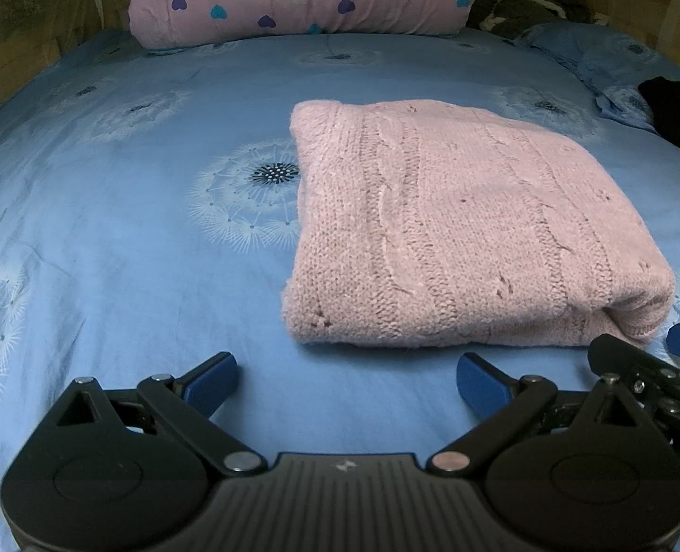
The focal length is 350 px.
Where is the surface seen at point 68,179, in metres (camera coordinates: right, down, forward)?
(-0.321, -0.113, 0.316)

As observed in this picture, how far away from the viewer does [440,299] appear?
0.489 ft

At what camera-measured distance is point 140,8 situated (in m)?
0.59

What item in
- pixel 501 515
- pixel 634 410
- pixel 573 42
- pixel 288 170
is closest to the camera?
pixel 501 515

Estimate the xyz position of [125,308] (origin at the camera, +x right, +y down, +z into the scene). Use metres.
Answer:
(-0.140, 0.021, 0.200)

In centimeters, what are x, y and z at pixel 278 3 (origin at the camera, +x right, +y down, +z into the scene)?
(-14.8, -63.4, 63.6)

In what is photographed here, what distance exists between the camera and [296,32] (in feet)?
2.35

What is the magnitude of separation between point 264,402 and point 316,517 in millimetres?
120

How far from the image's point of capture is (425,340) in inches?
6.26

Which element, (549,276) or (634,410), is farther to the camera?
(549,276)

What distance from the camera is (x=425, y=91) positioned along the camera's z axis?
16.83 inches

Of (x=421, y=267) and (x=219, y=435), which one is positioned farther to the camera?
(x=421, y=267)

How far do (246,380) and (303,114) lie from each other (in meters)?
0.16

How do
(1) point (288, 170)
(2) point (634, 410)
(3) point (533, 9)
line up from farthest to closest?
(3) point (533, 9) > (1) point (288, 170) > (2) point (634, 410)

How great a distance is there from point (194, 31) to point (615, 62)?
1010 millimetres

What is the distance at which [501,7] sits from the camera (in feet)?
2.69

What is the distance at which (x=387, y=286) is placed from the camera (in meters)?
0.15

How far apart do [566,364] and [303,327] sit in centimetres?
14.5

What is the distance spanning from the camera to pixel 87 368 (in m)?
0.17

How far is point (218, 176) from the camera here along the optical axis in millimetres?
285

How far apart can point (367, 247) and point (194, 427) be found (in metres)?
0.11

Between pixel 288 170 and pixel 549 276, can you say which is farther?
pixel 288 170

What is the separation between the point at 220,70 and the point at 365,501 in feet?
2.24
